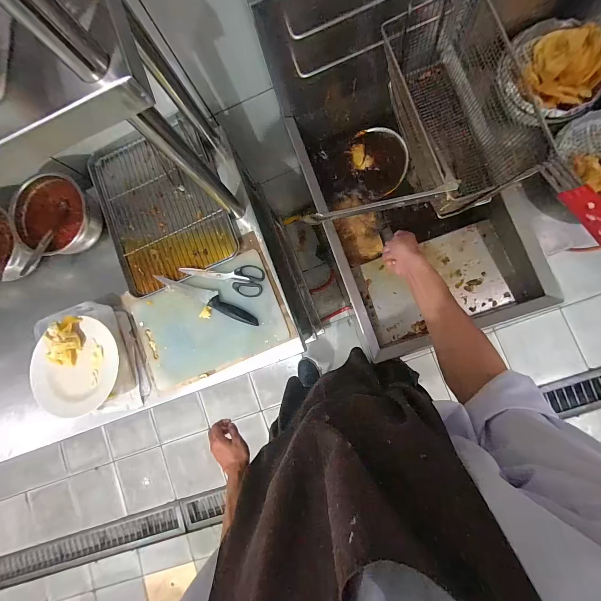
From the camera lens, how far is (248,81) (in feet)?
2.485

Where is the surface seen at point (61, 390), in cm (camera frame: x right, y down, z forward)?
(-54.4, 20.4, 67.0)

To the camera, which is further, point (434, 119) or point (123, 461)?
point (123, 461)

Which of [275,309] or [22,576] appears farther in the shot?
[22,576]

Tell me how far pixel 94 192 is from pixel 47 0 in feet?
1.980

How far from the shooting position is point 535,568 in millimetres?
153

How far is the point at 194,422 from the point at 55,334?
1140 mm

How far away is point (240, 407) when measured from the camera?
1.506 m

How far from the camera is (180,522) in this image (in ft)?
5.119

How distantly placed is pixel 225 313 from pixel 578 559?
0.643 meters

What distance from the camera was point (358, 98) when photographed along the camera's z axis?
2.500 feet

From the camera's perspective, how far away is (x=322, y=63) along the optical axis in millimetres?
565

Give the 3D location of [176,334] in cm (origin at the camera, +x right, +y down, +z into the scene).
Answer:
(-30.5, 8.5, 72.4)

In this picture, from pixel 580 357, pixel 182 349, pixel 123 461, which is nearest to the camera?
pixel 182 349

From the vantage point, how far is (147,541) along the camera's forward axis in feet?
5.279

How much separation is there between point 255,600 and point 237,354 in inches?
20.65

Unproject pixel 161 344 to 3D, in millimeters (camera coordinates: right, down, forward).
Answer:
(-344, 109, 731)

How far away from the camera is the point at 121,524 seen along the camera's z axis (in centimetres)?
167.4

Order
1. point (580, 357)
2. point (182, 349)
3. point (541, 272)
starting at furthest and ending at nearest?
point (580, 357) > point (182, 349) > point (541, 272)

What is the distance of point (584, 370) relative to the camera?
1332mm

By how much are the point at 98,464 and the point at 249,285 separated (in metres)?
1.759

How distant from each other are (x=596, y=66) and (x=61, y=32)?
1.085 m

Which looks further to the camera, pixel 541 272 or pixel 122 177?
pixel 122 177
